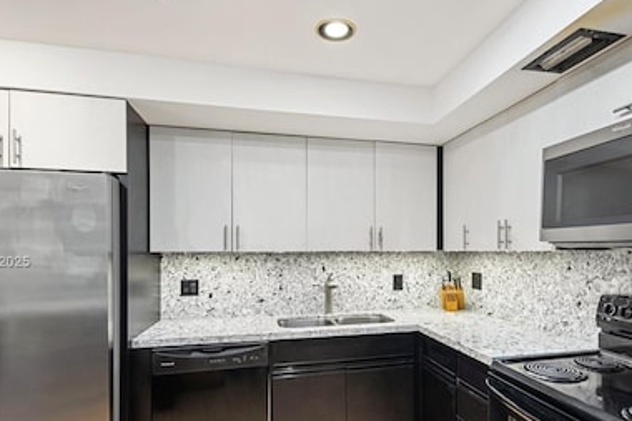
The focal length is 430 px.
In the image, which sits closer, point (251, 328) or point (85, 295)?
point (85, 295)

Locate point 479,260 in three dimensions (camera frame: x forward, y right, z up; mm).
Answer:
(3080, 1220, -380)

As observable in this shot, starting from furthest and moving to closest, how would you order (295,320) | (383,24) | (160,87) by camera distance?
(295,320) > (160,87) > (383,24)

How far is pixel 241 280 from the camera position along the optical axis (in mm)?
3093

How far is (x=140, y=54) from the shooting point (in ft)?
7.87

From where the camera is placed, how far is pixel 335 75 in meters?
2.59

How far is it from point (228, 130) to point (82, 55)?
0.88 m

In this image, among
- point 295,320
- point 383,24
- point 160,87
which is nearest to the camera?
point 383,24

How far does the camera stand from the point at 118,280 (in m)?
2.26

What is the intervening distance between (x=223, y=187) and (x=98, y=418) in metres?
1.50

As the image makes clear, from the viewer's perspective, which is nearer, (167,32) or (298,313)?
(167,32)

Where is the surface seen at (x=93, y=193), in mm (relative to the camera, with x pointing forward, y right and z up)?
(2165, -1043, 61)

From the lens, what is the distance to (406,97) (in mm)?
2705

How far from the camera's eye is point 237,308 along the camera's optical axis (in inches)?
120

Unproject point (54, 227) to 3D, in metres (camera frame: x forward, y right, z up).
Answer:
(2.12, -1.21, -0.10)

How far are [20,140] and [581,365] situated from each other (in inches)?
108

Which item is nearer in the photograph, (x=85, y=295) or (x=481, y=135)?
(x=85, y=295)

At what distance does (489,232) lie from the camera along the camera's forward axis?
8.22ft

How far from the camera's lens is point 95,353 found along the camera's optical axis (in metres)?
2.09

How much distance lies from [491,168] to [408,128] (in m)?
0.60

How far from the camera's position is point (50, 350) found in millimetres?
2048

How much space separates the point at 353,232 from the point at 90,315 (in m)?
1.67

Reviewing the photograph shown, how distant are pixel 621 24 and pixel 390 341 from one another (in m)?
1.92
